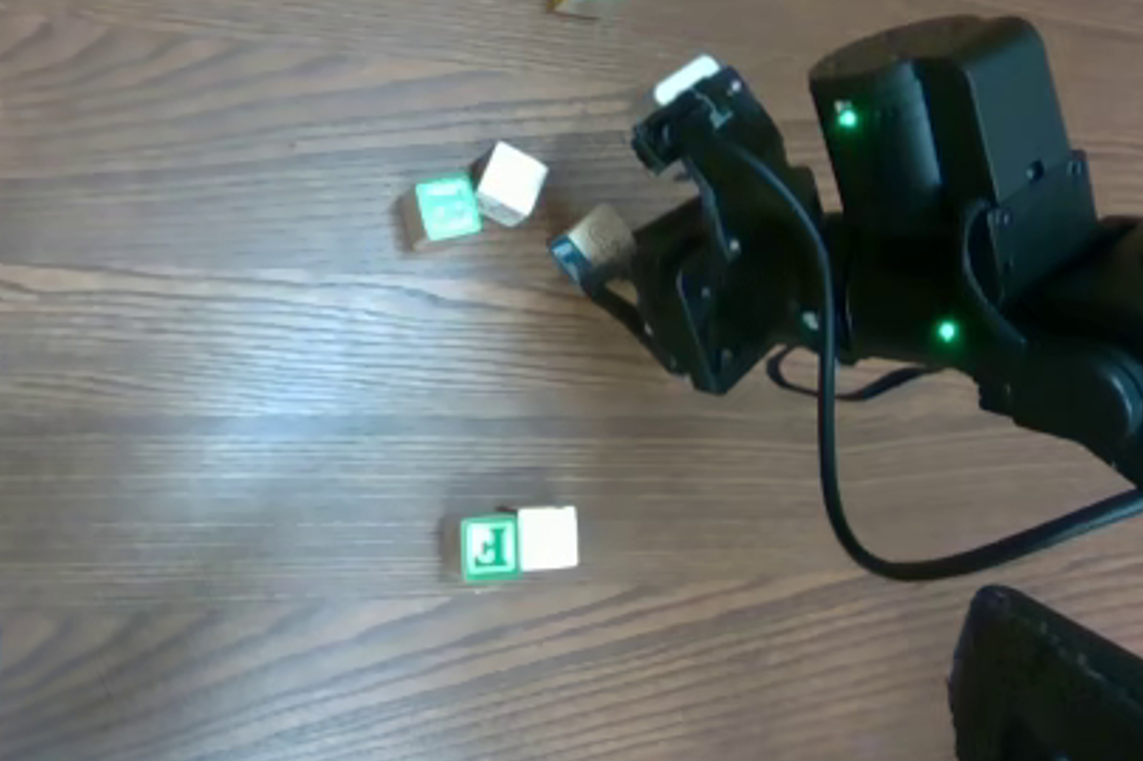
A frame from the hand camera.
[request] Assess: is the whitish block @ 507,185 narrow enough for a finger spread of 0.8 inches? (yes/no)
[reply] no
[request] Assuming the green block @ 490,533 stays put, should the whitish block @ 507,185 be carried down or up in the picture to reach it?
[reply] down
